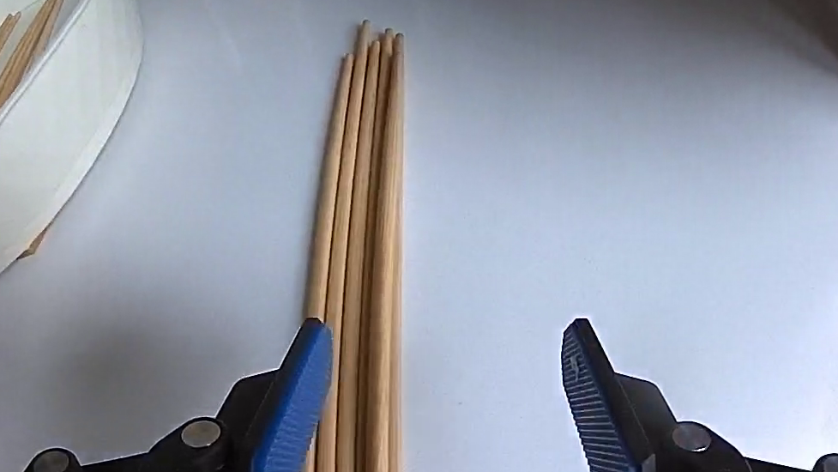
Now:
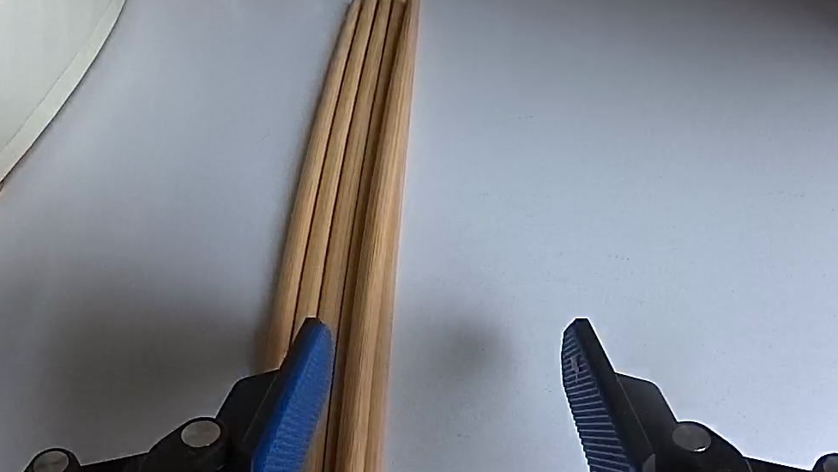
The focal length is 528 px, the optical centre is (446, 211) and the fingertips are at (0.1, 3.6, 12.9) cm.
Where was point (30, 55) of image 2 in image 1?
[70, 113]
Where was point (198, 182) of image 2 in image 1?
[227, 226]
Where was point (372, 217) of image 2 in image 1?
[379, 247]
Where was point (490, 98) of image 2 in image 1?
[469, 135]
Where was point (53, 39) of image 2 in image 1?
[88, 98]
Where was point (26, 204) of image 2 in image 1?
[67, 245]
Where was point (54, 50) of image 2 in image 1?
[89, 107]
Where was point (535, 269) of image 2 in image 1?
[519, 282]
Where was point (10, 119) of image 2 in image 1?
[55, 171]
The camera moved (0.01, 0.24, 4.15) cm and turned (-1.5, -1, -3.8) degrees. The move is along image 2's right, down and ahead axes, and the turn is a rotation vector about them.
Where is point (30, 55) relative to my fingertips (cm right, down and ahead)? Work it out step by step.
In image 1: (70, 113)
Lens distortion: too large to triangulate
Depth by eye ≈ 16.2 cm
Right of the camera ≈ -17.4 cm
Down from the camera ≈ -6.5 cm
Offset = (right, down, depth) - fingertips = (-17.4, -6.5, 16.2) - (0.1, 3.6, 12.9) = (-17.5, -10.1, 3.3) cm
Between the fingers? no
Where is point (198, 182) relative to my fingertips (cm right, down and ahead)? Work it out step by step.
In image 1: (227, 226)
Lens distortion: too large to triangulate
Depth by eye ≈ 17.8 cm
Right of the camera ≈ -9.1 cm
Down from the camera ≈ -1.1 cm
Offset = (right, down, depth) - fingertips = (-9.1, -1.1, 17.8) - (0.1, 3.6, 12.9) = (-9.2, -4.7, 4.9) cm
Between the fingers? no
